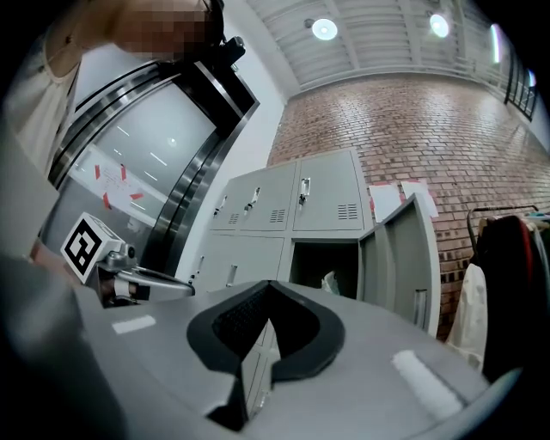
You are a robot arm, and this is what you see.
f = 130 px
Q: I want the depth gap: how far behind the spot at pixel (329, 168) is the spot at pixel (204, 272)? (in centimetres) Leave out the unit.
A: 8.4
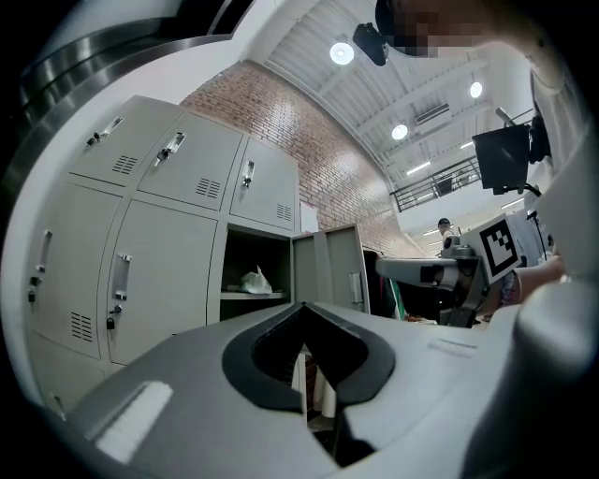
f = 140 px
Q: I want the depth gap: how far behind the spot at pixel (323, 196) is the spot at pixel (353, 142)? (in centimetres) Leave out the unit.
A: 160.3
